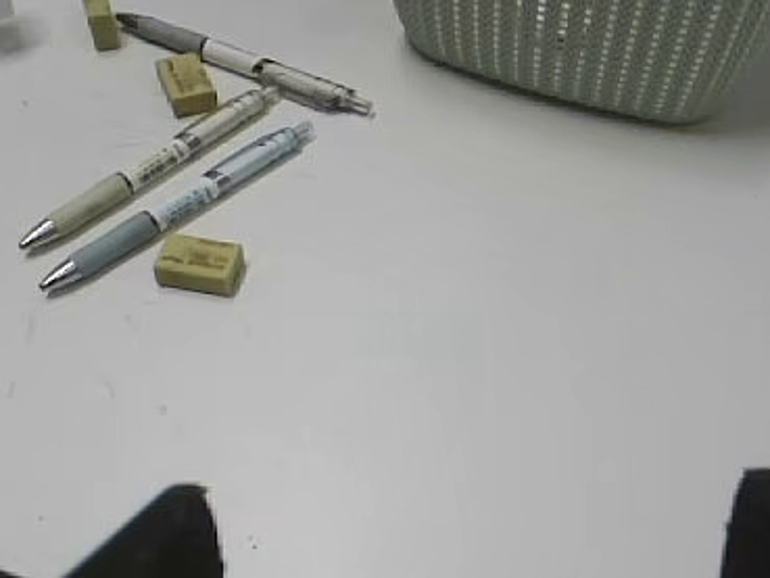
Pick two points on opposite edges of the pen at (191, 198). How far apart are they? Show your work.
True size ~ 14.4 cm
Edge pixels: (44, 289), (311, 125)
Apparent size = sqrt((311 - 44)**2 + (289 - 125)**2) = 313 px
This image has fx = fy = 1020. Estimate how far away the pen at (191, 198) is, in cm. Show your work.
Depth = focal length * true size / apparent size = 1020 * 14.4 / 313 = 46.9 cm
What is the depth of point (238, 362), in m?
0.411
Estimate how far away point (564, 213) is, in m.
0.473
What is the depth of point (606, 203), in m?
0.480
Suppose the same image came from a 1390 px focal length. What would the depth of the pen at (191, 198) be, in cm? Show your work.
Depth = focal length * true size / apparent size = 1390 * 14.4 / 313 = 63.9 cm
